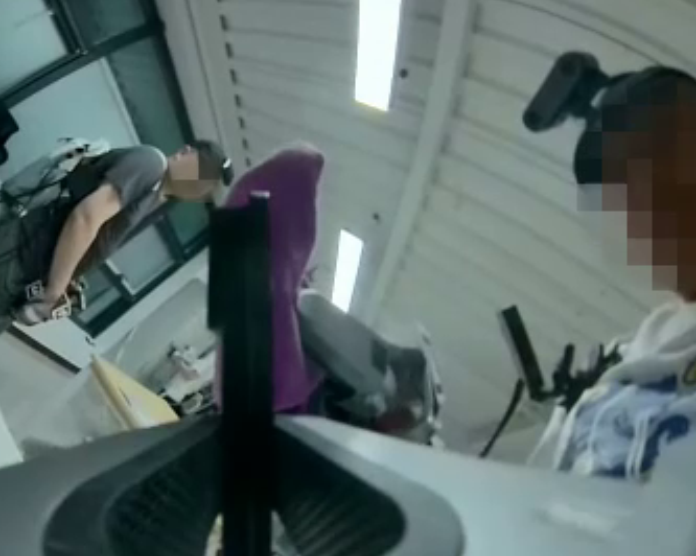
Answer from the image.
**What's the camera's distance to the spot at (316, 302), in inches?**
6.7 inches

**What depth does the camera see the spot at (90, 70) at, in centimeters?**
151.8 centimeters

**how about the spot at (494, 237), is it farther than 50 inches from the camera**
yep

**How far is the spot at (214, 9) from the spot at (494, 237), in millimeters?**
2588 millimeters

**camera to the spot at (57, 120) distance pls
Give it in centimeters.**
147.1 centimeters

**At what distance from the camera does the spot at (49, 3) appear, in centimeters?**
98.1 centimeters

